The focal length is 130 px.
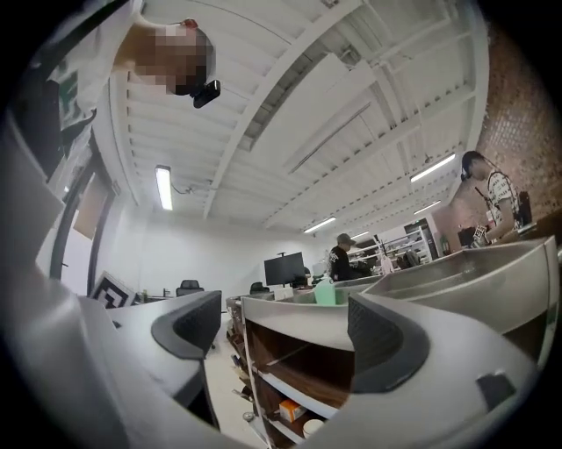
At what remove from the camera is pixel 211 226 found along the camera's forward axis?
10.885ft

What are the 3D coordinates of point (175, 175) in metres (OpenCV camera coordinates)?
(-1.966, -0.925, 1.970)

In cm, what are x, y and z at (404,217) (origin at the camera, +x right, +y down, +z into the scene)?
(469.8, -31.2, 404.2)

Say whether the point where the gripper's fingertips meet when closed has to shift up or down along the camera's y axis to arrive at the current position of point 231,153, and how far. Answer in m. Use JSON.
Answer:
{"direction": "up", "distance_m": 1.026}

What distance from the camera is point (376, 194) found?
3.288 m

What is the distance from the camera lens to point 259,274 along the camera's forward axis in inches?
142.74

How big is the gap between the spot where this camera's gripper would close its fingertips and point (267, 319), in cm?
30.5

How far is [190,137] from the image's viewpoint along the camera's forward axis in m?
1.418

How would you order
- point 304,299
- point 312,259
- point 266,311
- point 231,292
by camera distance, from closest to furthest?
point 266,311 → point 304,299 → point 231,292 → point 312,259

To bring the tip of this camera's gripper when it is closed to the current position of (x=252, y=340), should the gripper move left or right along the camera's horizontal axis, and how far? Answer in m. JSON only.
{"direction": "left", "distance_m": 0.109}

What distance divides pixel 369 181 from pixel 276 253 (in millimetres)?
3365

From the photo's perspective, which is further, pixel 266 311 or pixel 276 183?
pixel 276 183

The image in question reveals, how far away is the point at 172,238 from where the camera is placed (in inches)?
103.13

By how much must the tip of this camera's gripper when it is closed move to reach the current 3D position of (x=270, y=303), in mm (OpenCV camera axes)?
(-23, 154, 216)

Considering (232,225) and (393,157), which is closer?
(393,157)

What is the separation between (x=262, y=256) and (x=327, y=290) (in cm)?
367.4

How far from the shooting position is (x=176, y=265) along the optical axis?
248.5 centimetres

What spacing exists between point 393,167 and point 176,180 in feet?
15.116

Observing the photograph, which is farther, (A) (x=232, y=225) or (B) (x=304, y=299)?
(A) (x=232, y=225)

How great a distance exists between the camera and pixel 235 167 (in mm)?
2104

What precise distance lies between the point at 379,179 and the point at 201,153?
12.552 feet

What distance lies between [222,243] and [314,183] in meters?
2.738

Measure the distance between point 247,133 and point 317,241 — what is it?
4.951 m

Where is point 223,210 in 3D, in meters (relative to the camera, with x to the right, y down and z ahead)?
(-1.543, -0.398, 3.314)

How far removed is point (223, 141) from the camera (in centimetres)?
161.5

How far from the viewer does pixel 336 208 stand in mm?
4052

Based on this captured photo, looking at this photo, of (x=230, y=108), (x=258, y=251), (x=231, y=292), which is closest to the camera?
(x=230, y=108)
